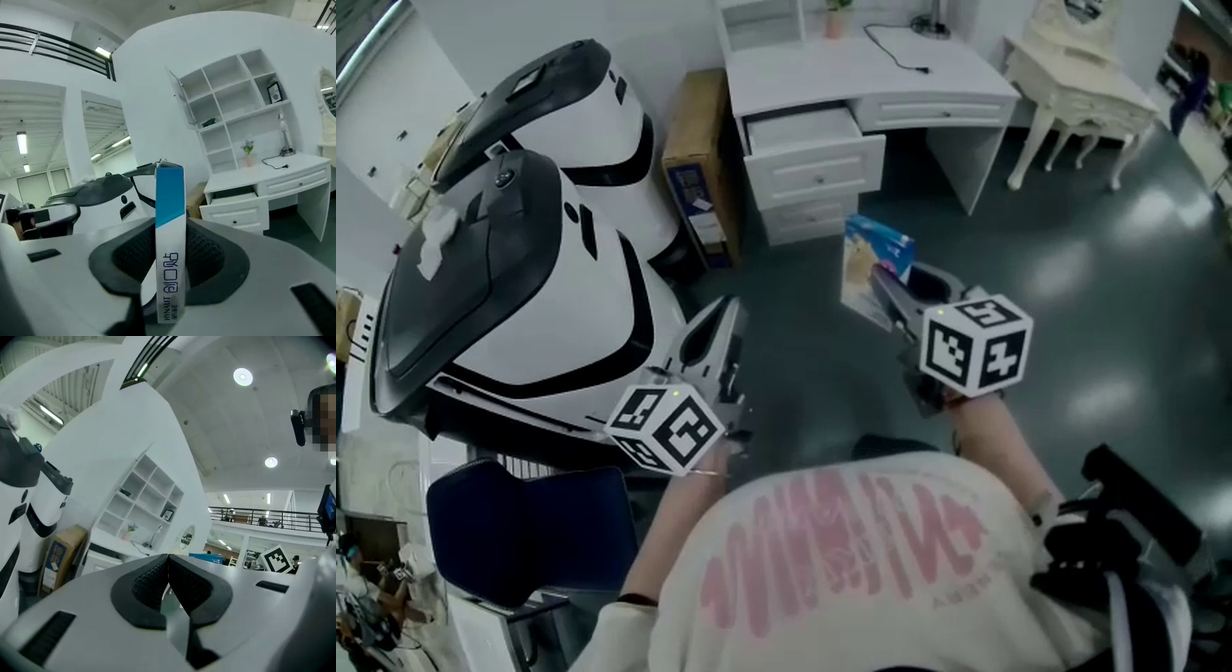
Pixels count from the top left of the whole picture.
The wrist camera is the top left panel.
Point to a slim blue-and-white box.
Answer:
(169,219)

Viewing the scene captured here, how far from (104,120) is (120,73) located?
137.7 centimetres

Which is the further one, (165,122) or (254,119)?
(165,122)

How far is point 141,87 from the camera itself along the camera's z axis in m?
1.595

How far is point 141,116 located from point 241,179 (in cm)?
159.5

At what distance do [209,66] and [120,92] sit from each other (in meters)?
1.611

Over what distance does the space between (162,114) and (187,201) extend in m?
1.189

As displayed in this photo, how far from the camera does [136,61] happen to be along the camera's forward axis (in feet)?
5.011

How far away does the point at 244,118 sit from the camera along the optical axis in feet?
3.449

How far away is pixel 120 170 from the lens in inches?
194.37

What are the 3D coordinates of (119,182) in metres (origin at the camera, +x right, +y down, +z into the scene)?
(-0.303, 0.093, 0.698)

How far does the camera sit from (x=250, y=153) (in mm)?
1021

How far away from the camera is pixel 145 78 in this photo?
1521 mm

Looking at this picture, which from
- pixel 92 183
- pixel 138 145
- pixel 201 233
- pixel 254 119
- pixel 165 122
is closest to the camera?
pixel 201 233

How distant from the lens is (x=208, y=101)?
115.2 centimetres

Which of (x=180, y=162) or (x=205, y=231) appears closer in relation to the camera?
(x=205, y=231)

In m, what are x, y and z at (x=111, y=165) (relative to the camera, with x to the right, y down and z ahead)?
(-2.636, -0.125, 5.167)

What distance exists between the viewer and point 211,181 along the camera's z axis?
3.420ft
